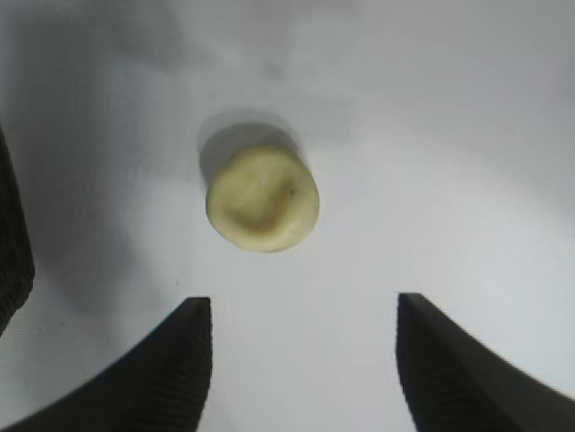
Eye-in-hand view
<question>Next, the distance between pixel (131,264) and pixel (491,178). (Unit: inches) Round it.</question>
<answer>9 in</answer>
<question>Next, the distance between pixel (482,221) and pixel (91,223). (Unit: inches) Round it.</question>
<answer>9 in</answer>
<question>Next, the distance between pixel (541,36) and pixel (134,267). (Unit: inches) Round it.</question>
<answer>10 in</answer>
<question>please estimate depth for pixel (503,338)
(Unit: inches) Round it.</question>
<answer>11 in</answer>
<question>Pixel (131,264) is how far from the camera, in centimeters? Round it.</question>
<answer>30 cm</answer>
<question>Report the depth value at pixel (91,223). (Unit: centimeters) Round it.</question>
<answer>30 cm</answer>
